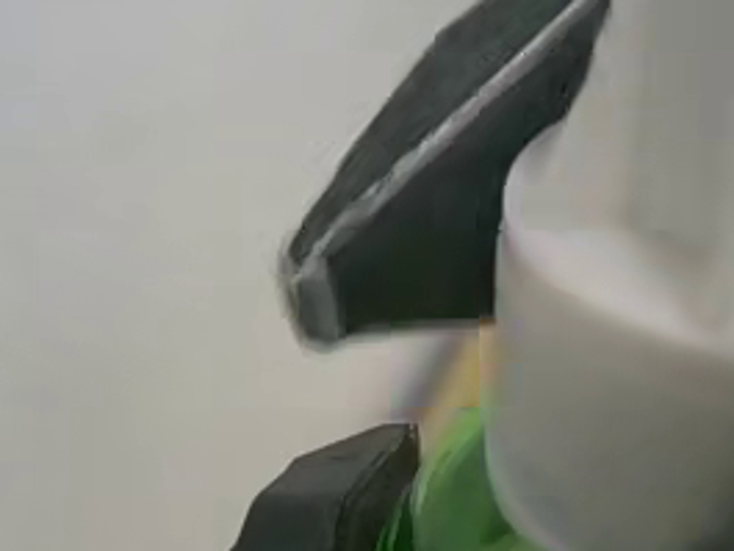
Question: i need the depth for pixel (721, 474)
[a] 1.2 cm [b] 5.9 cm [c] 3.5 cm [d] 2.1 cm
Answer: b

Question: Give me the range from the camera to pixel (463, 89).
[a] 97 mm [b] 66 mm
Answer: b

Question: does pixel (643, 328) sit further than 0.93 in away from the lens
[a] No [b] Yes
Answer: b

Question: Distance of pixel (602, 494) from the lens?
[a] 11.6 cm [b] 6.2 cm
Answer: b

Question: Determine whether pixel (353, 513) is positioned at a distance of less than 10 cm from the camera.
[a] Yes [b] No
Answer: a

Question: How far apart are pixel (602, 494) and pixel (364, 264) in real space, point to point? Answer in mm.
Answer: 20 mm

